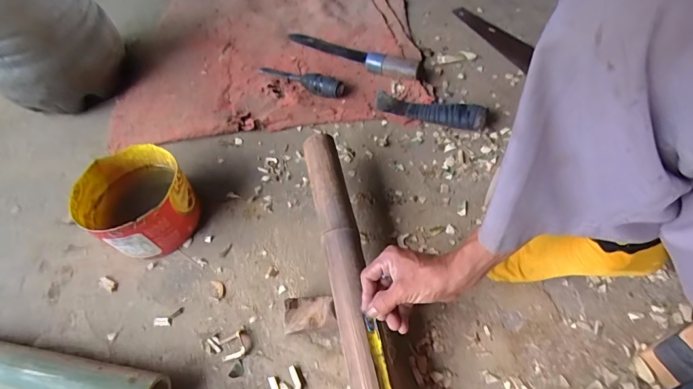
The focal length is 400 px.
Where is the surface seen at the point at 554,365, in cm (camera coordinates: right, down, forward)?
(25.4, 20.9, 48.6)

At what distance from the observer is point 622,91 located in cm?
18.9

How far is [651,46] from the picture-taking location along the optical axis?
16.4 centimetres

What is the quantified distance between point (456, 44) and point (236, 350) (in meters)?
0.673

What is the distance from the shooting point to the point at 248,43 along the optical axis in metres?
0.833

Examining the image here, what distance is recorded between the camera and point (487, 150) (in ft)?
2.170

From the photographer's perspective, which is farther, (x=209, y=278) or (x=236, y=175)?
(x=236, y=175)

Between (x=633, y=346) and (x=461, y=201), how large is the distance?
279 mm

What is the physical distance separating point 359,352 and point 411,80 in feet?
1.590

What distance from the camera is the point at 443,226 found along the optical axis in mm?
595

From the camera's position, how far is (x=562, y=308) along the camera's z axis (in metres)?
0.520

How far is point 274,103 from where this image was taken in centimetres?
74.2

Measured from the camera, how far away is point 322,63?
77.2cm

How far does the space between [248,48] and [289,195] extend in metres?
0.373

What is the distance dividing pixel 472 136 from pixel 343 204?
28.3 cm

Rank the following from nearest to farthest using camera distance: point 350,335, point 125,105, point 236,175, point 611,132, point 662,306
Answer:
point 611,132 → point 350,335 → point 662,306 → point 236,175 → point 125,105

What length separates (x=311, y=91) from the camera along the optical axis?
73.2 cm

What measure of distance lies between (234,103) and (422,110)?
0.345 metres

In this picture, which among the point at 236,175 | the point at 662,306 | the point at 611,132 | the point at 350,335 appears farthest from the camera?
the point at 236,175

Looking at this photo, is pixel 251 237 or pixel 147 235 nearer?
pixel 147 235

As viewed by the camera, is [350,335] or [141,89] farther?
[141,89]

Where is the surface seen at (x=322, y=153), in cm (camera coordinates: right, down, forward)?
(-3.4, -5.9, 56.9)

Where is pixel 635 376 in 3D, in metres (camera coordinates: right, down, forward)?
(0.343, 0.216, 0.472)
